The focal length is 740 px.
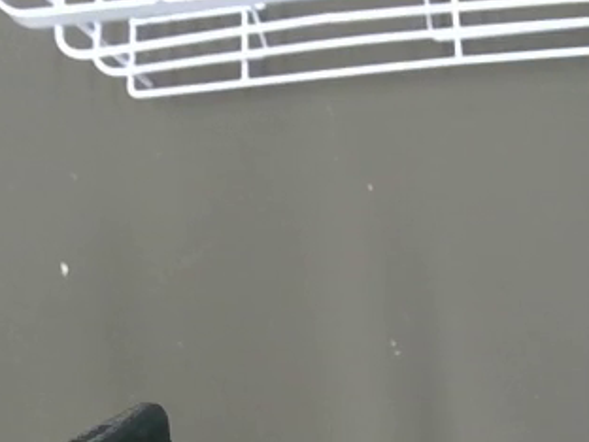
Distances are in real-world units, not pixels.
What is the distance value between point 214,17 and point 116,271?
15.3 centimetres

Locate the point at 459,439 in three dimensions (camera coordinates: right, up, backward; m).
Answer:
(0.078, -0.103, -0.335)

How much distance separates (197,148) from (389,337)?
0.485 ft

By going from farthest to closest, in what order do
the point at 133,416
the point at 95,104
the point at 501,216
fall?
the point at 95,104
the point at 501,216
the point at 133,416

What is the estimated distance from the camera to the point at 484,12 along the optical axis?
406 mm

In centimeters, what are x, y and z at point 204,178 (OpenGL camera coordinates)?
(-4.6, 2.1, -41.1)

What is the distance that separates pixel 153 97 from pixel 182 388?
16.3 centimetres

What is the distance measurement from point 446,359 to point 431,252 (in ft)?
0.182

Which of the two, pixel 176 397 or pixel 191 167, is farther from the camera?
pixel 191 167

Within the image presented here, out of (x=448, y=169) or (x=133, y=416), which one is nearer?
(x=133, y=416)

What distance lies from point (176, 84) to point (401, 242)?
0.157 metres

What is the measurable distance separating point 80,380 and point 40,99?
0.537 ft

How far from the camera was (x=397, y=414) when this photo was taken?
0.346m

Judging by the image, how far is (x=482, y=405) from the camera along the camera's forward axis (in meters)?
0.338

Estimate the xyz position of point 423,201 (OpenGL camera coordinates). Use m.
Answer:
(0.066, 0.010, -0.379)

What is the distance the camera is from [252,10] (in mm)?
433

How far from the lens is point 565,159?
1.210 ft

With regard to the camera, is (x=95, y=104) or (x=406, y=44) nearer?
(x=406, y=44)

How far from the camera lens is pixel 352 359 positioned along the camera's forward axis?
0.360 meters

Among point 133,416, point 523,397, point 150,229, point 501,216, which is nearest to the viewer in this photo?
point 133,416

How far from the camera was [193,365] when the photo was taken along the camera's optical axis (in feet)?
1.240

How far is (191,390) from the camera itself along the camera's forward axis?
0.374m

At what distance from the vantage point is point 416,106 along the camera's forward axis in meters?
0.397
